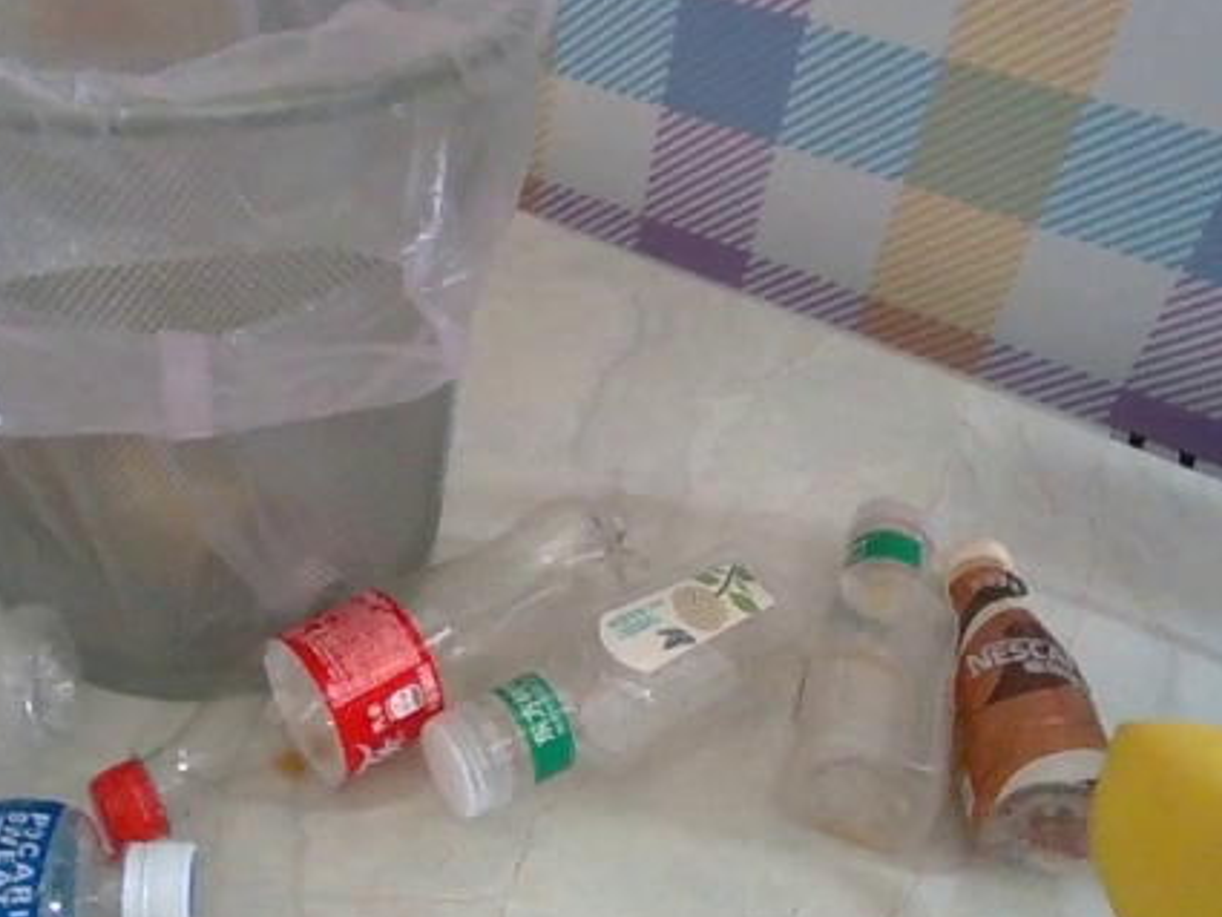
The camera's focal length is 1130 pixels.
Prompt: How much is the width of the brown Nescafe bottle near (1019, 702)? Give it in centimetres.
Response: My estimate is 5.1 cm.

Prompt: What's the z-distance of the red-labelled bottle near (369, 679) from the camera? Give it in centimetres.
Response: Close to 42.1 cm.

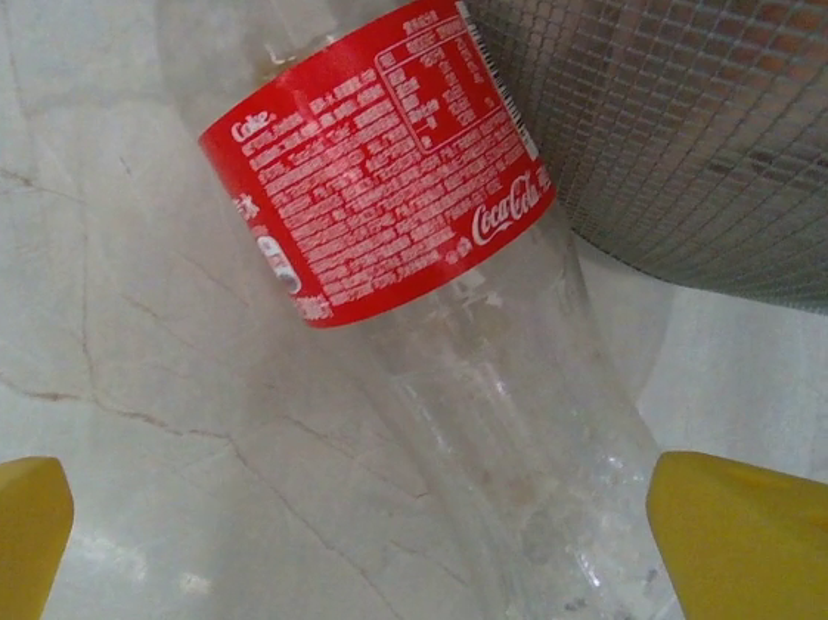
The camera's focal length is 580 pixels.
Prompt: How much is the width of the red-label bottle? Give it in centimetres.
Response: My estimate is 5.5 cm.

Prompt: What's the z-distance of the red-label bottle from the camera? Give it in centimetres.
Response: Close to 10.0 cm.

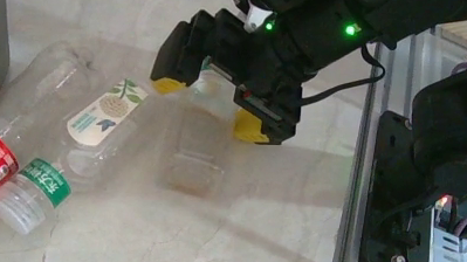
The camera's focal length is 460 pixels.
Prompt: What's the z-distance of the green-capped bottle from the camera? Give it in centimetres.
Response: Close to 37.0 cm.

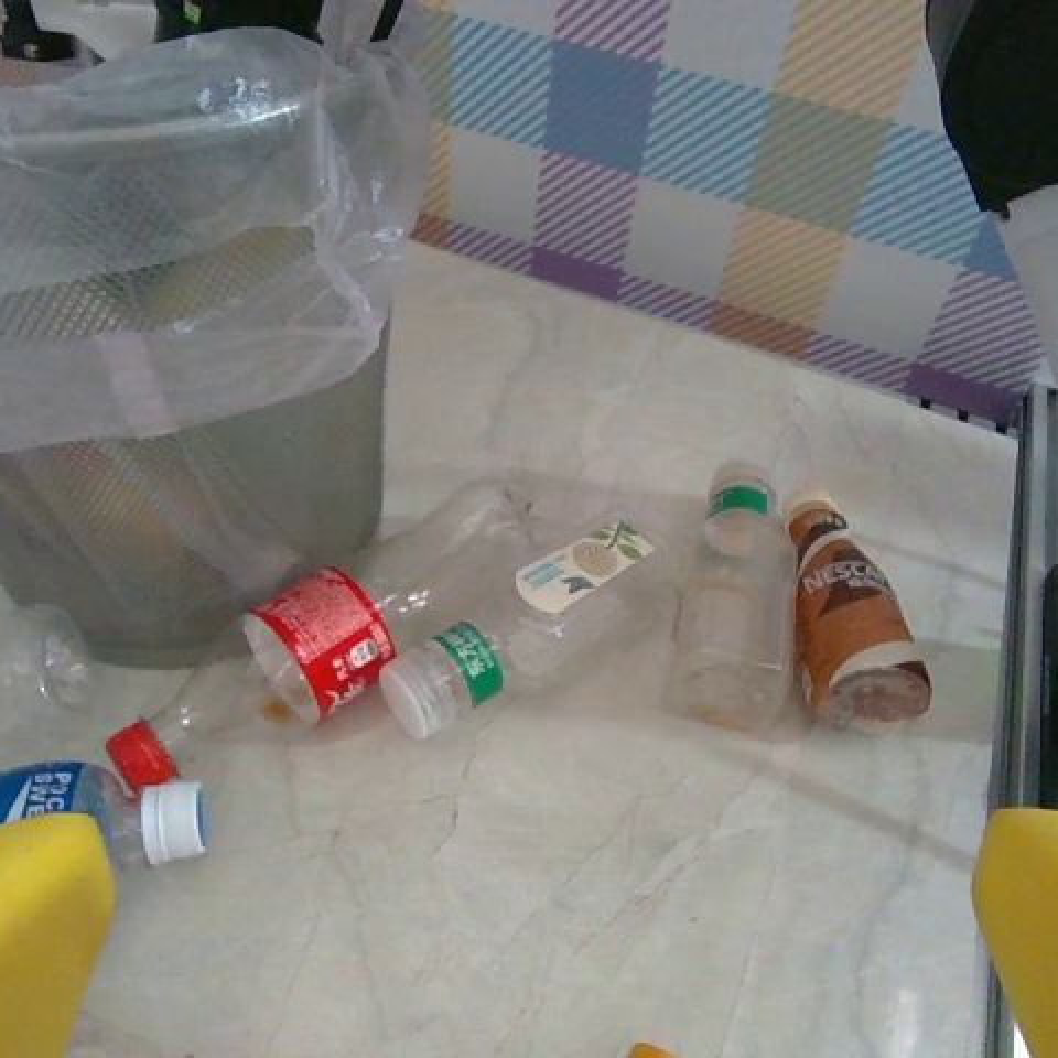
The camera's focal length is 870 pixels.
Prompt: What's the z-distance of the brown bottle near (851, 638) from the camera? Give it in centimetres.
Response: Close to 42.1 cm.

